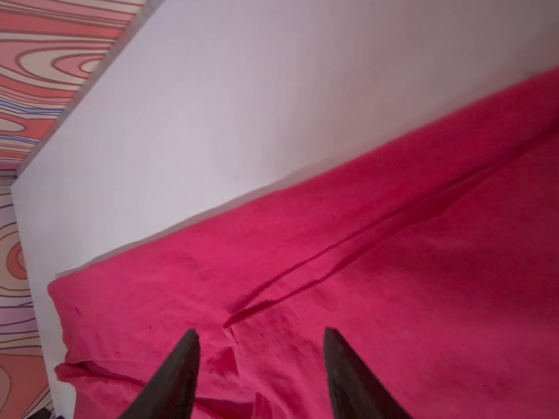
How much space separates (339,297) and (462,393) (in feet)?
0.20

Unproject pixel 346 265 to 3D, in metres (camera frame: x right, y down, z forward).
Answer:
(0.035, 0.029, 0.131)

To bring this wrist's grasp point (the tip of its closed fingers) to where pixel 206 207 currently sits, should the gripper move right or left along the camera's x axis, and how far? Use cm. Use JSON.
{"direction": "left", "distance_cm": 5.1}

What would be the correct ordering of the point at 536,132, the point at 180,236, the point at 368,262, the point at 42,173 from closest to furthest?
1. the point at 536,132
2. the point at 368,262
3. the point at 180,236
4. the point at 42,173

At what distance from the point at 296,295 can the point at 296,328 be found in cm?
2.0

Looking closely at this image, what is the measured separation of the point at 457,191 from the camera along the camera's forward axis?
10.3 cm

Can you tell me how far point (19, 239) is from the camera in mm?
539

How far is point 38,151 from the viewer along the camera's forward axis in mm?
385

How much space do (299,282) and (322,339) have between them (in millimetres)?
33

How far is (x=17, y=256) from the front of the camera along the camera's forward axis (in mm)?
532

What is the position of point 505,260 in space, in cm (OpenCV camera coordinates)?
(8.8, 1.9, 9.9)

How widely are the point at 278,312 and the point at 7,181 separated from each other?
748 mm

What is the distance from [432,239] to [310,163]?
0.222 ft

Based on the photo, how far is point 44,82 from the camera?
26.7 cm

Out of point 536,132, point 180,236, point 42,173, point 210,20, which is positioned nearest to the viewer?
point 536,132

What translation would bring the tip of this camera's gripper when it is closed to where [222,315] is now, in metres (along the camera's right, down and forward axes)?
(-0.037, 0.028, 0.086)

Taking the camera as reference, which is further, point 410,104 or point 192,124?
point 192,124

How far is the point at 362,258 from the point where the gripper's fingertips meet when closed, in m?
0.07

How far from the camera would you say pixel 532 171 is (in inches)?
3.60

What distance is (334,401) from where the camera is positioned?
0.09 meters

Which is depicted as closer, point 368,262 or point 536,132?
point 536,132

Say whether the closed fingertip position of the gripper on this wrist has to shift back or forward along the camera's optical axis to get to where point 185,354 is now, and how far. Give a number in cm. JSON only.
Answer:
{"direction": "back", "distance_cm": 1.9}

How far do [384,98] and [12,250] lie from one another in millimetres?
831

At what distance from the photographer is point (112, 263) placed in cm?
26.4

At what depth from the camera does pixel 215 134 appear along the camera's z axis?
0.557 feet

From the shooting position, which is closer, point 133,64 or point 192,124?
point 192,124

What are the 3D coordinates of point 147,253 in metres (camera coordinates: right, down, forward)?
(-0.132, 0.041, 0.224)
